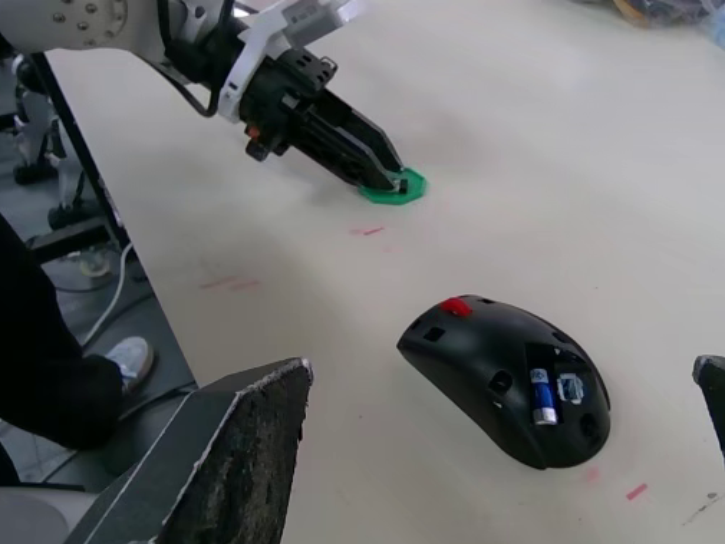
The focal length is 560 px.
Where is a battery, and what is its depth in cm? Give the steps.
Pixel: (543, 398)
Endpoints: (542, 368), (545, 424)
Size in pixels = sqrt((545 - 542)^2 + (424 - 368)^2) = 56 px
Actual size: about 2.4 cm
Depth = focal length * actual size / size in pixels = 560 * 2.4 / 56 = 24.0 cm
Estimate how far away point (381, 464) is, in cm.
24.5
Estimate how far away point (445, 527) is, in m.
0.225
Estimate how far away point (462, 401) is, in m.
0.238
